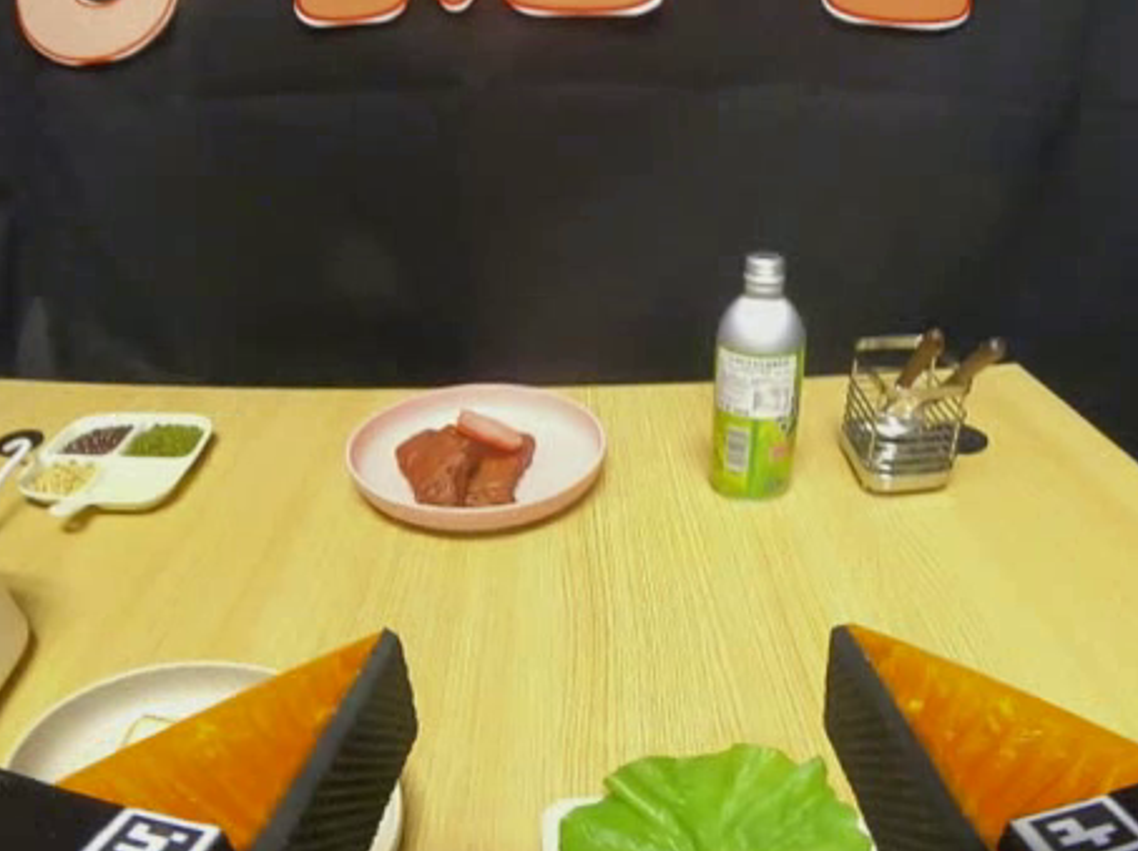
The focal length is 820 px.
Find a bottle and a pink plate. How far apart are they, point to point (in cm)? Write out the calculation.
Bottle: at (759, 380), depth ≈ 55.3 cm
Pink plate: at (383, 463), depth ≈ 62.9 cm
Difference across the image ≈ 29.7 cm
Depth difference = 62.9 - 55.3 = 7.6 cm
Distance = √(difference across the image² + depth difference²) = √(29.7² + 7.6²) = 30.7 cm
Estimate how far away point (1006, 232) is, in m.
0.811
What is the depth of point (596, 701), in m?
0.396
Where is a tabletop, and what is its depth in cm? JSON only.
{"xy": [599, 601], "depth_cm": 48.3}
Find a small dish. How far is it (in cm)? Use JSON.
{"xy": [126, 460], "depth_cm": 58.9}
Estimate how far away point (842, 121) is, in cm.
78.2
